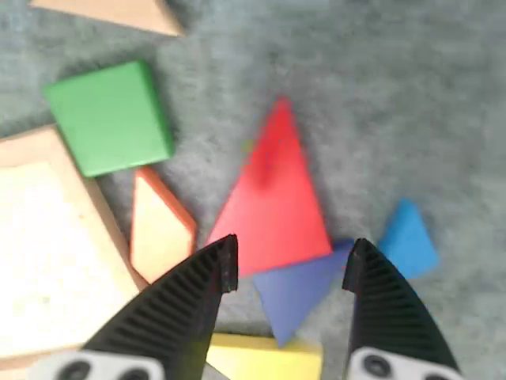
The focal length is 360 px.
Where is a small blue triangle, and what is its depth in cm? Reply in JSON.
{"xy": [408, 238], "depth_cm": 14.6}
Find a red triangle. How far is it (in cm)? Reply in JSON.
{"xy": [272, 198], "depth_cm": 14.8}
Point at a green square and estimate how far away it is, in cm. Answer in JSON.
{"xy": [109, 117], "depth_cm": 13.0}
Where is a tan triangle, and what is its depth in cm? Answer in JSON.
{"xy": [118, 12], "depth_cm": 11.5}
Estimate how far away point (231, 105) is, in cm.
13.3
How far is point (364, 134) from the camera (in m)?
0.14
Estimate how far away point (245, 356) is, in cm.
18.4
